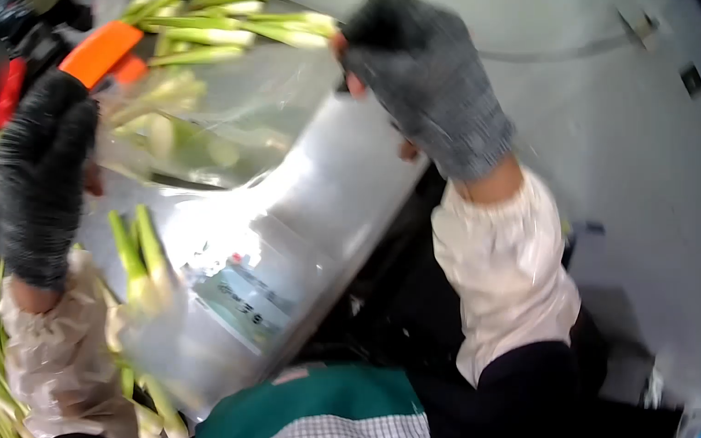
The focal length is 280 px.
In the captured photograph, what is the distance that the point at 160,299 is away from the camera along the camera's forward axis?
405 mm

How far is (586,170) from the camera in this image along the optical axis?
1.577 feet

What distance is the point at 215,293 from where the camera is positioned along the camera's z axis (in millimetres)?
446

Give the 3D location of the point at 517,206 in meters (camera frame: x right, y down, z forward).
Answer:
(0.106, -0.008, 0.155)

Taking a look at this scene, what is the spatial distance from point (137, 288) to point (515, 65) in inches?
35.60

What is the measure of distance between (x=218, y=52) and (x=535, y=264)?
71.4 cm

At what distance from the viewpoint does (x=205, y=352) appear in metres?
0.402

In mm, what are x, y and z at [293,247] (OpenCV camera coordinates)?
(-102, 52, 499)

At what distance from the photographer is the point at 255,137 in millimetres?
225

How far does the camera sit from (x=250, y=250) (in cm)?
49.3

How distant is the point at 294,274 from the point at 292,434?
33.2 cm

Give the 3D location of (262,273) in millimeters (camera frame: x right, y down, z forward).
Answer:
(-156, 97, 479)

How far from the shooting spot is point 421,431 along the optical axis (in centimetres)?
18.3

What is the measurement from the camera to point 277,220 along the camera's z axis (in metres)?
0.511

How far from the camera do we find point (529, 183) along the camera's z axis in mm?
156
